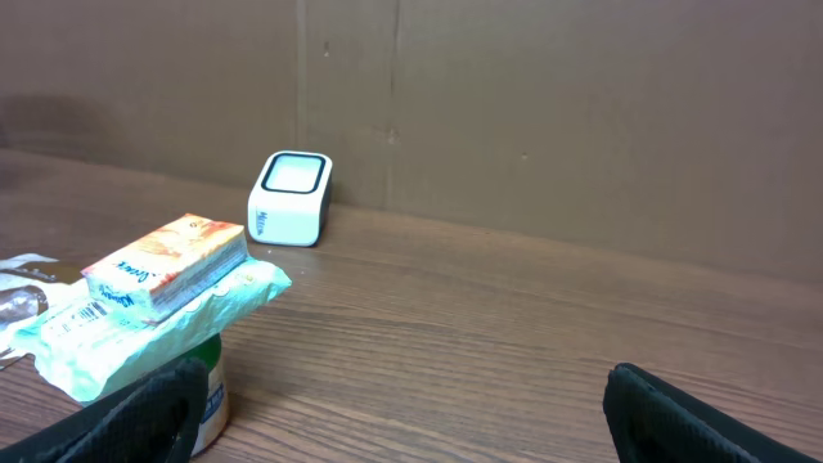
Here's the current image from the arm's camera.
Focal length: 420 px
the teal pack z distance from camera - 205 millimetres
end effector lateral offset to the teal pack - 155 millimetres to the left
